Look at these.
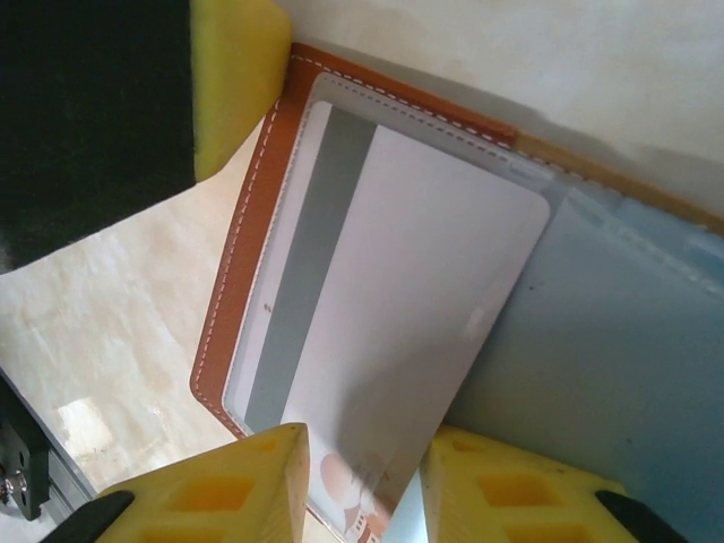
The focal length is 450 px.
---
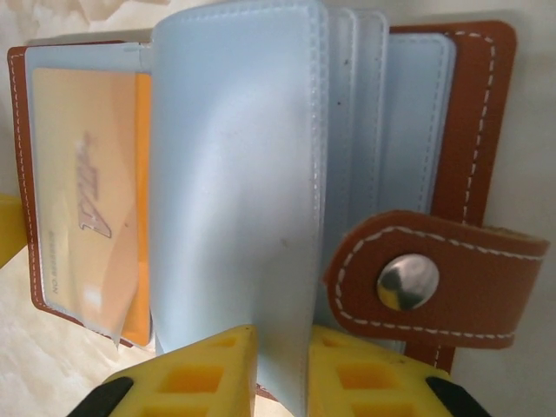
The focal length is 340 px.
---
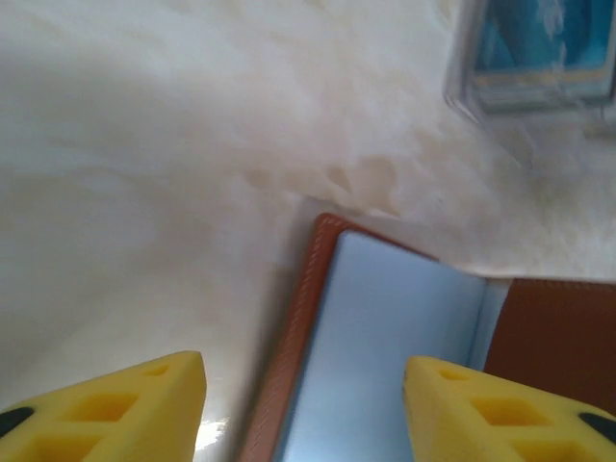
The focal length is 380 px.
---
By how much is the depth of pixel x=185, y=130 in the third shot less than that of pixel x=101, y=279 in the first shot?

2.1 inches

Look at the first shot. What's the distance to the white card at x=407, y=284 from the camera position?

3.5 inches

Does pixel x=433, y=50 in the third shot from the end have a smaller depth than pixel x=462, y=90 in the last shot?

Yes

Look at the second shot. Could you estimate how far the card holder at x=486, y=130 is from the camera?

2.7 inches

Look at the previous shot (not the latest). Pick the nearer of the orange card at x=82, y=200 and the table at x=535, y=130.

The table

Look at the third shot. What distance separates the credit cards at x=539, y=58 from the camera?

7.0 inches

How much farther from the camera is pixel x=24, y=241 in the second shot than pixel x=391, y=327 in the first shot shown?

1.8 inches

